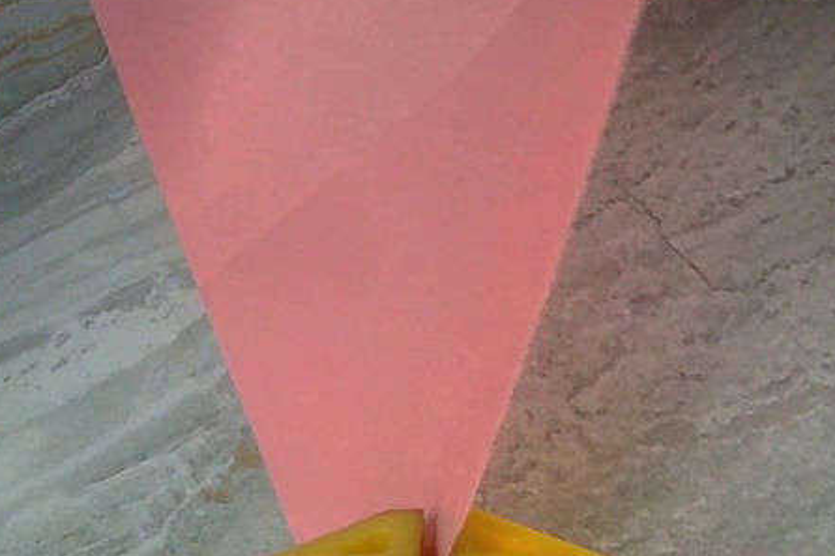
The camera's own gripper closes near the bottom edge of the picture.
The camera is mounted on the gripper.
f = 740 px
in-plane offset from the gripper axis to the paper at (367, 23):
10 millimeters to the left / 57 millimeters up
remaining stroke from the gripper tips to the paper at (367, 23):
52 millimeters
